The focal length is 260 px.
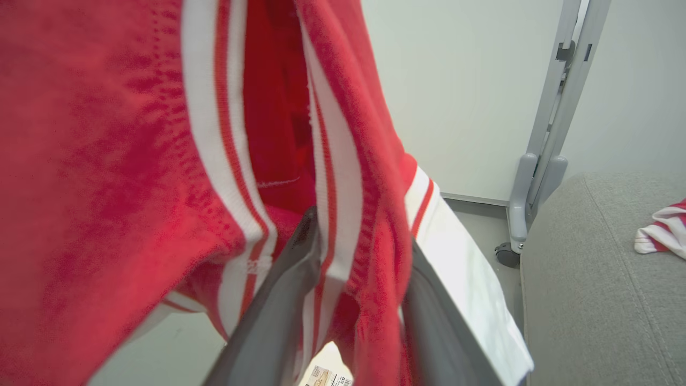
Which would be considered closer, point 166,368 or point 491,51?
point 166,368

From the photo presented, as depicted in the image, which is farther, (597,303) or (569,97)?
(569,97)

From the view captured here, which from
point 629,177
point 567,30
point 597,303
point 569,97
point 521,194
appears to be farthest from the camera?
point 521,194

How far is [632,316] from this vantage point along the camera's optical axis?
229 millimetres

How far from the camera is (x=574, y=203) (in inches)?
15.22

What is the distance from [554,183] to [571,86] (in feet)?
0.797

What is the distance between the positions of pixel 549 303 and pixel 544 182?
1.520 ft

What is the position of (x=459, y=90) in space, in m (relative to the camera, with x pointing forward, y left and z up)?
(0.677, -0.306, 0.269)

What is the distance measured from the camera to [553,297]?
340mm

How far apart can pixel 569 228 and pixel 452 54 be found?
19.14 inches

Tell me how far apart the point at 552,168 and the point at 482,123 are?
21.3 centimetres

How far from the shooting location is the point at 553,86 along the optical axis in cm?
59.2

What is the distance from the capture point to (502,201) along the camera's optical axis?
776 millimetres

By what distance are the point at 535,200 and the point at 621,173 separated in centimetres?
35.2

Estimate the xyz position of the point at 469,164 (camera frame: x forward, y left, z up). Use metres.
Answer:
(0.763, -0.374, 0.085)

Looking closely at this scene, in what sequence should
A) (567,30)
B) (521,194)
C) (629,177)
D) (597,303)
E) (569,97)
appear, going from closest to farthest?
(597,303) < (629,177) < (567,30) < (569,97) < (521,194)

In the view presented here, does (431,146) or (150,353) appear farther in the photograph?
(431,146)

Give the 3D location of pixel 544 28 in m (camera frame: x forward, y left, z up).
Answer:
(0.547, -0.441, 0.360)

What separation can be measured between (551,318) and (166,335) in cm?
76.8

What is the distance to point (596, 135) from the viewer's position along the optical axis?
0.598 metres

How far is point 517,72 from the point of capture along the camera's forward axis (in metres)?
0.607

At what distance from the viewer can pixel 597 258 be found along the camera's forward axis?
29.5cm

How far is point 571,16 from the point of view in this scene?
51.9cm
